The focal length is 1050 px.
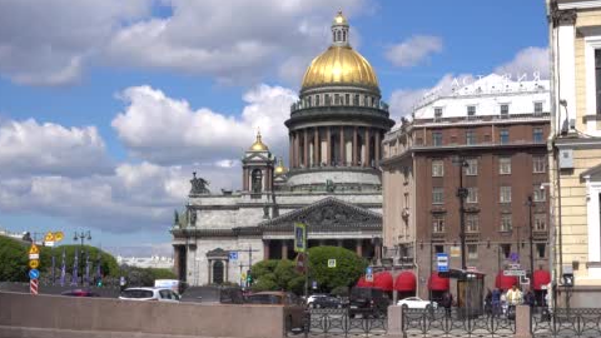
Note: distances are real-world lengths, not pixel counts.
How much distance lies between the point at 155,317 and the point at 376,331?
5679mm

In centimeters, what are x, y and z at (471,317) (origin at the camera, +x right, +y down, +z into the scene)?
(466, 405, 2835)

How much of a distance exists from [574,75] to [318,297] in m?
44.1

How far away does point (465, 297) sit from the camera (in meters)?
42.9

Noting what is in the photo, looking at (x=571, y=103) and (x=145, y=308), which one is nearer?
(x=145, y=308)

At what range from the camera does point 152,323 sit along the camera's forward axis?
26051mm

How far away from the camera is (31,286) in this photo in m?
48.7

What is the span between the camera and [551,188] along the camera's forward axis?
33.8 meters

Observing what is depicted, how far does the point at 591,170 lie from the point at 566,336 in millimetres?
8633

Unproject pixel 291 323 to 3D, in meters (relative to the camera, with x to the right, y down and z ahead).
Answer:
(-0.24, 3.94, 26.62)

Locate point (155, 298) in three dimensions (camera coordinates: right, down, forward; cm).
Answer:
(-543, 487, 3944)

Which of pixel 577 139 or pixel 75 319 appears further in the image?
pixel 577 139

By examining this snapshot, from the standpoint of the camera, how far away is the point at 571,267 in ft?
106

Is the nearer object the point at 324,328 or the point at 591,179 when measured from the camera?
the point at 324,328

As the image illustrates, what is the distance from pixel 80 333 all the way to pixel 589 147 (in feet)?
54.5

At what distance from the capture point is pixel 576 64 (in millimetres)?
33040

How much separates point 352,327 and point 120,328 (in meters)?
5.91

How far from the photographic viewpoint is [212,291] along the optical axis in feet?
160

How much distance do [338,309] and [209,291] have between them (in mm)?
8477

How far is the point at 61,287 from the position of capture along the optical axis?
233 ft

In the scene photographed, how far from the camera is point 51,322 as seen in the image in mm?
24962
